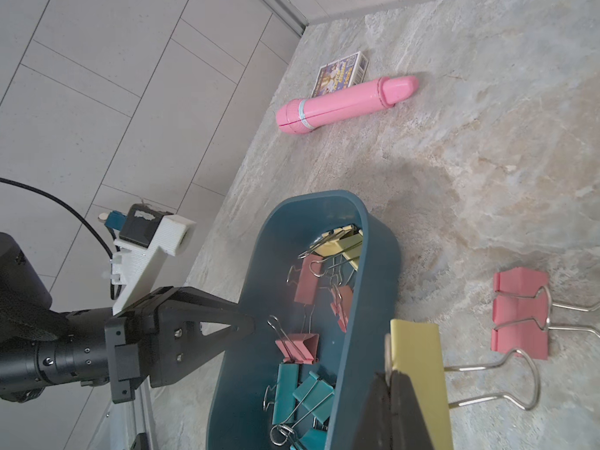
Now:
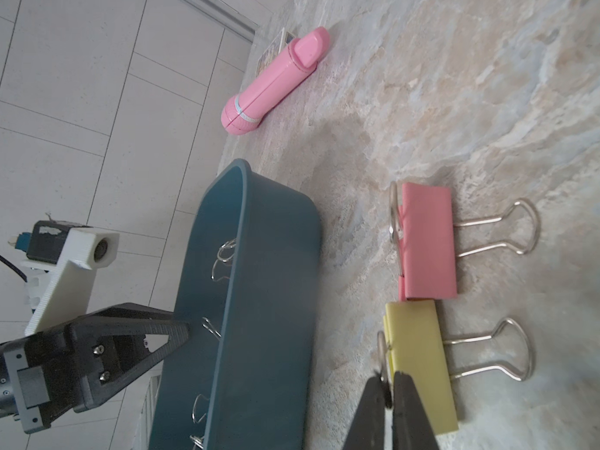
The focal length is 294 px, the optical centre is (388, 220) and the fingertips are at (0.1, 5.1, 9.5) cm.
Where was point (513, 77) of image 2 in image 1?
out of view
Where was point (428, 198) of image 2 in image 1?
[534, 280]
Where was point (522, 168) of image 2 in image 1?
out of view
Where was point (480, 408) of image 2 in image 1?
[558, 442]
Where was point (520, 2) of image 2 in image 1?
out of view
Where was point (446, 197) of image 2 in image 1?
[545, 281]
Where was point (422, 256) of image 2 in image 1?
[529, 326]
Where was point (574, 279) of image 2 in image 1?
out of view
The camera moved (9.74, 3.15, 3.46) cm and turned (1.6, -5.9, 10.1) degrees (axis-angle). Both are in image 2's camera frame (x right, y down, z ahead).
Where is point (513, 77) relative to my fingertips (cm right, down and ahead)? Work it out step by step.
Same point in image 1: out of view, so can't triangulate
Depth by eye ≈ 13.7 cm
Right of the camera ≈ 5.8 cm
Down from the camera ≈ -6.3 cm
From the fingertips = (right, down, depth) − fingertips = (5.8, -6.3, 13.7) − (0.1, 5.1, 9.5) = (5.7, -11.4, 4.2) cm
Is that point where the fingertips would close? no
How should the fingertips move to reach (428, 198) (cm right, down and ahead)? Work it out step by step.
Same point in image 1: (534, 280)
Lens distortion: small
With the camera's turn undone = (534, 280) rotated by (-1.6, 5.9, -10.1) degrees = (584, 261)
Parallax in x = 584 − 428 = 156 px
Pixels from centre = 584 − 388 = 196 px
Depth = (focal length × move right − pixels from centre × move ahead) ÷ parallax = (294 × 9.74 − 196 × 3.46) ÷ 156 = (2863.56 − 678.16) ÷ 156 = 2185.4 ÷ 156 = 14.0 cm
Right of the camera = (x − centre x) × depth ÷ focal length = (428 − 388) × 14.0 ÷ 294 = 1.9 cm
Down from the camera = (y − centre y) × depth ÷ focal length = (198 − 220) × 14.0 ÷ 294 = -1.0 cm
From the fingertips = (right, down, depth) − fingertips = (1.9, -1.0, 14.0) − (0.1, 5.1, 9.5) = (1.8, -6.1, 4.5) cm
Is that point where the fingertips would close? no
